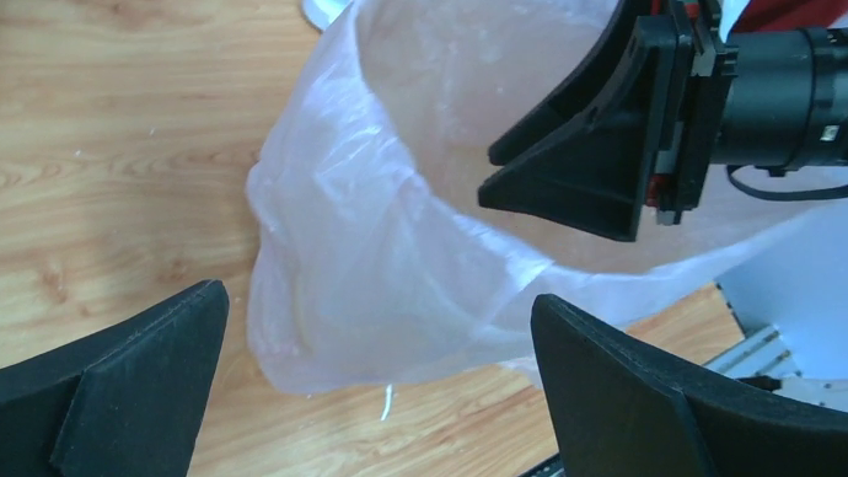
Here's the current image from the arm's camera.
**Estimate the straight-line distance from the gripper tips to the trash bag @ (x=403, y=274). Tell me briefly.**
The trash bag @ (x=403, y=274) lies roughly 8.4 cm from the fingertips.

